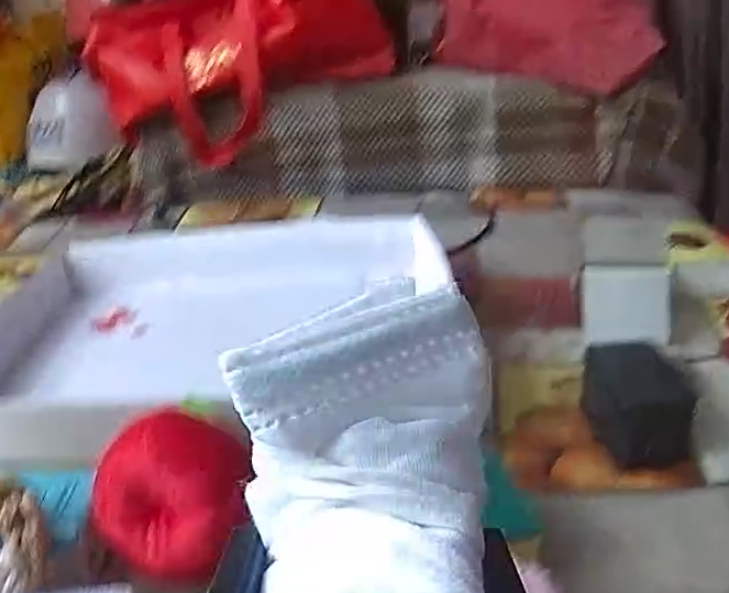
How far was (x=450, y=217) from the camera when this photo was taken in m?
0.652

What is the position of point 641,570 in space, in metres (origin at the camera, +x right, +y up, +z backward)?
(0.108, -0.104, -0.232)

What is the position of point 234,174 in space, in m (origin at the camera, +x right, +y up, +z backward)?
(-0.167, 0.160, -0.860)

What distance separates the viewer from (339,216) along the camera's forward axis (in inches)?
26.84

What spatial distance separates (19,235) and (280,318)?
1.547 feet

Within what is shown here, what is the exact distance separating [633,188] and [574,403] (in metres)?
0.483

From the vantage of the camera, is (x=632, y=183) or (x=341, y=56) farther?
(x=341, y=56)

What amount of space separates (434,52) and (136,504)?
80.8cm

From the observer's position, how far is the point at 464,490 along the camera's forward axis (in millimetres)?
110

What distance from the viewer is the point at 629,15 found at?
67.6 centimetres

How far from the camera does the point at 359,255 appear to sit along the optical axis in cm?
52.6

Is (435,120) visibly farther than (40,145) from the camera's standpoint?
No

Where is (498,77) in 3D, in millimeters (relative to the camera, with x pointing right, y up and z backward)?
(156, 259, -759)

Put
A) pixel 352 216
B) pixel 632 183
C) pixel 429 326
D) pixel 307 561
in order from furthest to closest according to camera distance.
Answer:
pixel 632 183 → pixel 352 216 → pixel 429 326 → pixel 307 561

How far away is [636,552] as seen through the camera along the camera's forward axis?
0.792ft

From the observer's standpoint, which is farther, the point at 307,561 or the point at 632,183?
the point at 632,183

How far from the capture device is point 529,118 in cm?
75.7

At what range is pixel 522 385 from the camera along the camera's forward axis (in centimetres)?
37.1

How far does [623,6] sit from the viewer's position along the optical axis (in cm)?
67.9

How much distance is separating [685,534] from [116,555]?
9.23 inches

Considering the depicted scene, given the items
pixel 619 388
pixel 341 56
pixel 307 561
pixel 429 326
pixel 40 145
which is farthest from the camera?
pixel 40 145

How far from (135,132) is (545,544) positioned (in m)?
0.788

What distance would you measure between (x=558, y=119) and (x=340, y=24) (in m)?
0.285
